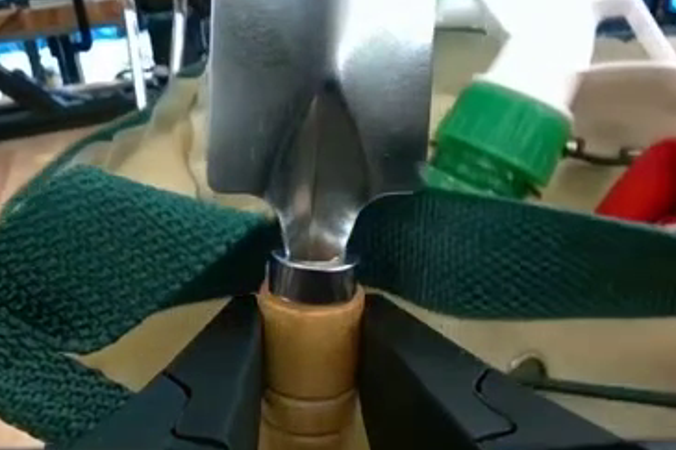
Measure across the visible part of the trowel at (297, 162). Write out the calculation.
Real size: about 3.2 cm
Edges: (208, 160), (419, 167)
Size in pixels = sqrt((419 - 208)^2 + (167 - 160)^2) = 211 px
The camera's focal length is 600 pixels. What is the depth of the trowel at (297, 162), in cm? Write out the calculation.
Distance from the camera = focal length * real size / size in pixels = 600 * 3.2 / 211 = 9.1 cm
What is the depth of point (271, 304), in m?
0.09
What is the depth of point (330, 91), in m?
0.09
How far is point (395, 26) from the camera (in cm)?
8.8
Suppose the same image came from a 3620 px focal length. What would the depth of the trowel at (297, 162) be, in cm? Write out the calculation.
Distance from the camera = focal length * real size / size in pixels = 3620 * 3.2 / 211 = 54.9 cm
